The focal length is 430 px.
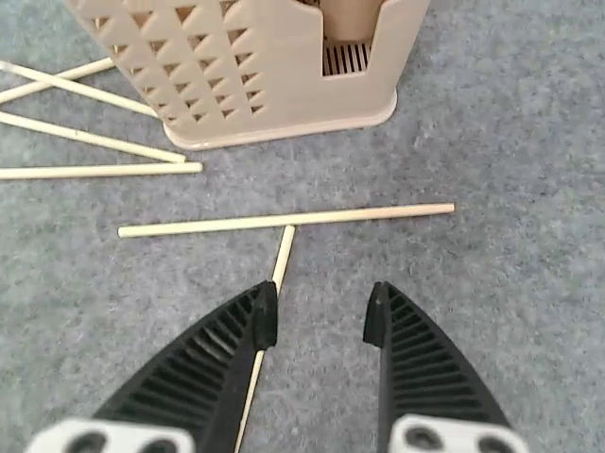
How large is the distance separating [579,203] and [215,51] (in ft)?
0.715

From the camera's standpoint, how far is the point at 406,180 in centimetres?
25.5

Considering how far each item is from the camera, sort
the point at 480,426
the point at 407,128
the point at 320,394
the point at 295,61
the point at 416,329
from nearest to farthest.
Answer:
the point at 480,426
the point at 416,329
the point at 295,61
the point at 320,394
the point at 407,128

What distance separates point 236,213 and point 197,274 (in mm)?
42

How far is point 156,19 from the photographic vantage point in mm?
155

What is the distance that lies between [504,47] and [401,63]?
0.108 m

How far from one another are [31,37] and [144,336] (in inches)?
8.42

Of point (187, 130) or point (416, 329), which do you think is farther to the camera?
point (187, 130)

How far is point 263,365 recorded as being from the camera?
0.233 m

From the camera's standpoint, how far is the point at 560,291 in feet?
0.787

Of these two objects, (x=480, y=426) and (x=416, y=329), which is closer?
(x=480, y=426)

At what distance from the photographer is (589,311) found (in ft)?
0.777

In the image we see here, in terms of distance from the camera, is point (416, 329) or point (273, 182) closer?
point (416, 329)

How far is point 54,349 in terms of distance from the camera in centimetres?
23.7

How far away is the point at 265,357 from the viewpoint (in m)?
0.234

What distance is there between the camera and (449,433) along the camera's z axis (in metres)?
0.074

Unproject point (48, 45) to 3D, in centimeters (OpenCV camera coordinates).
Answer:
(-17.3, -11.9, 28.0)

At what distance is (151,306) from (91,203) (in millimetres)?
73

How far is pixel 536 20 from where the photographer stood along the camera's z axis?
0.909ft

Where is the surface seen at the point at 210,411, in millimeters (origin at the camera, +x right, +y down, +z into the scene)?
(-20, 36, 83)

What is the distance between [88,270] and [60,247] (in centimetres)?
2.2

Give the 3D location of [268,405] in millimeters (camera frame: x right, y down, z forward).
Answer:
(-23, 96, 229)

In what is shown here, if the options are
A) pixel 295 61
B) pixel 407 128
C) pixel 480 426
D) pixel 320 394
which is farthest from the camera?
pixel 407 128
